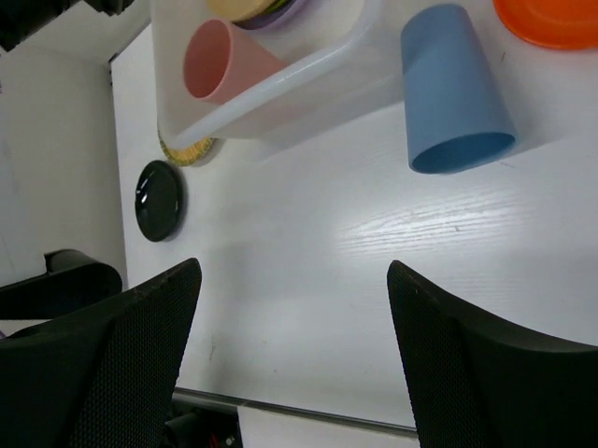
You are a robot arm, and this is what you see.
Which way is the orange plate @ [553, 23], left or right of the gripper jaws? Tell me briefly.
Going by the photo, right.
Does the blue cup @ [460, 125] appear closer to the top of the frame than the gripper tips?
Yes.
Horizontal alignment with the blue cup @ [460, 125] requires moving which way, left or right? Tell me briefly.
Right, judging by the image.
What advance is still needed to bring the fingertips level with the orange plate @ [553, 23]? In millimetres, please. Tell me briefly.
About 232 mm along the axis.
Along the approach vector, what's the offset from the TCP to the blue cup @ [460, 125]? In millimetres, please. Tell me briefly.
Approx. 149 mm.
